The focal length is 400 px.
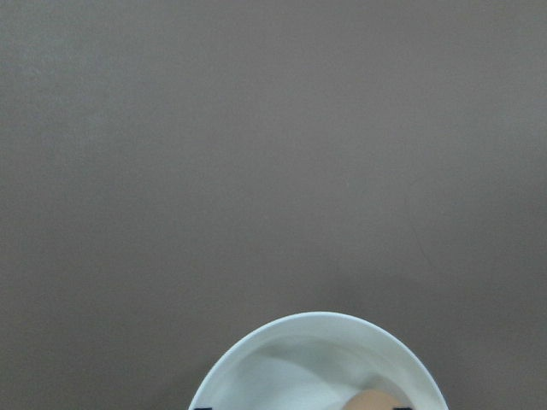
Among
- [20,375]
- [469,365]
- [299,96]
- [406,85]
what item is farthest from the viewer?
[406,85]

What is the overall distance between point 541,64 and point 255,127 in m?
0.254

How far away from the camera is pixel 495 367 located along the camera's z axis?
230 millimetres

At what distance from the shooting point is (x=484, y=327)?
9.31 inches

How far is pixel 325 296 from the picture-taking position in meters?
0.221

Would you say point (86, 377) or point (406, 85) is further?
point (406, 85)

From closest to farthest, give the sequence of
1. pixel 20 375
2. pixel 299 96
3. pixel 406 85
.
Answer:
pixel 20 375
pixel 299 96
pixel 406 85

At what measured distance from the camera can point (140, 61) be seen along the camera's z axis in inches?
9.55

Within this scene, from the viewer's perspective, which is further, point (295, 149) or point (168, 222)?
point (295, 149)

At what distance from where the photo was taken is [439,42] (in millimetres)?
306

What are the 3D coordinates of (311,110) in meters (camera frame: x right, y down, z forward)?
(0.025, -0.063, 0.259)

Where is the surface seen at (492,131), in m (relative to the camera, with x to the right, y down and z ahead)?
(0.159, -0.055, 0.289)

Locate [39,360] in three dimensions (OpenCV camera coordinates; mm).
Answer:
(-107, 70, 181)

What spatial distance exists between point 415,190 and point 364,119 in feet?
0.191

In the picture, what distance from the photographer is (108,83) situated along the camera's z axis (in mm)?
233

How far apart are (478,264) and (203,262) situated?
17.0cm

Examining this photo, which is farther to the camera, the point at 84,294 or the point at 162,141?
the point at 162,141

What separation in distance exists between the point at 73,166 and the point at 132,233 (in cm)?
4.8

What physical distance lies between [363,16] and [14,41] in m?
0.232

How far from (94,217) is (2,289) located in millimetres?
52

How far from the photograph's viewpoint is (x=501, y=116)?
295 millimetres

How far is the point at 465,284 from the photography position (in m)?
0.243

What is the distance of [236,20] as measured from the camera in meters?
0.269
